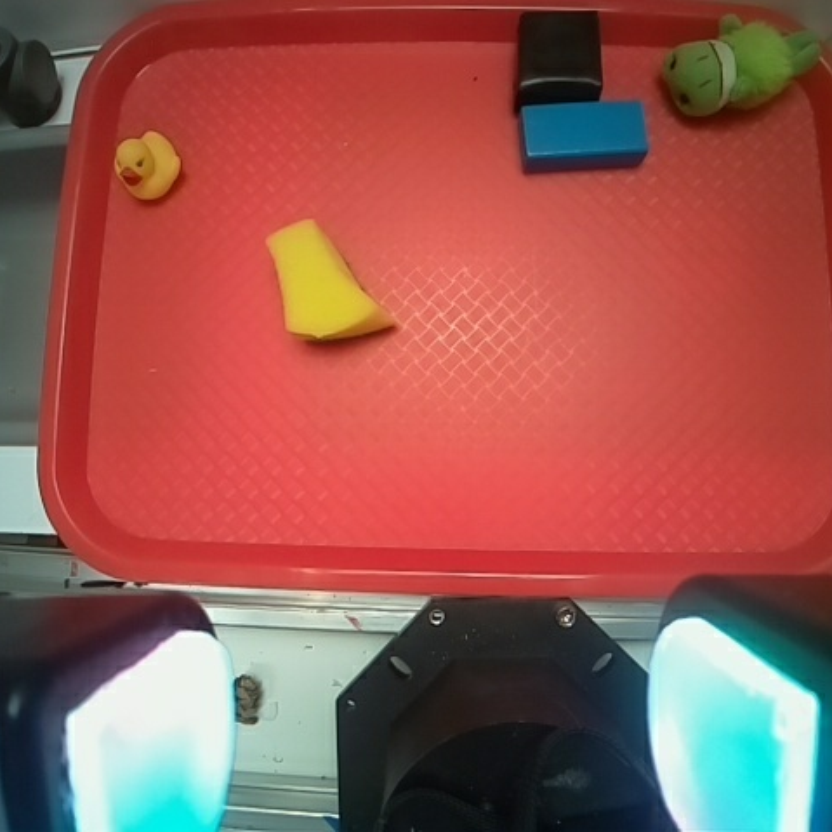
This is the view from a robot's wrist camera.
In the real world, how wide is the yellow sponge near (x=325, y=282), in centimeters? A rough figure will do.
4 cm.

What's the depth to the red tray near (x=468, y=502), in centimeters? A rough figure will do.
28 cm.

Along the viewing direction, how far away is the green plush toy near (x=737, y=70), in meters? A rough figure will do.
0.26 m.

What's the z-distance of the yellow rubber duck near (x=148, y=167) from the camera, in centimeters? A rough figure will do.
28 cm.

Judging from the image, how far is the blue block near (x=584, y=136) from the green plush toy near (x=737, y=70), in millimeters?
81 mm.

